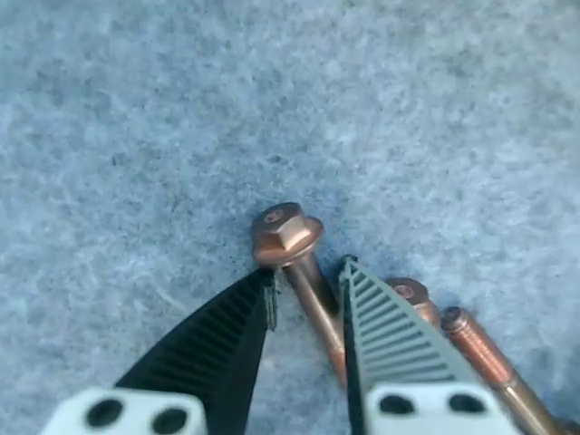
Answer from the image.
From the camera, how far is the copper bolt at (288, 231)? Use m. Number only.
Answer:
0.106
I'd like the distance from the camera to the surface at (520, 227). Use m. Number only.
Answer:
0.118
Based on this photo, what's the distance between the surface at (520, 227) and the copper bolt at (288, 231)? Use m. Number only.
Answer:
0.068
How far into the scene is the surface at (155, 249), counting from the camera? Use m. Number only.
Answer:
0.118
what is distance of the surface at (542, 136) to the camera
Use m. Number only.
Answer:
0.110
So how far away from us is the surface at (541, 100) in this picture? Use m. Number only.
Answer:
0.106
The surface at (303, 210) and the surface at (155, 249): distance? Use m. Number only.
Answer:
0.044
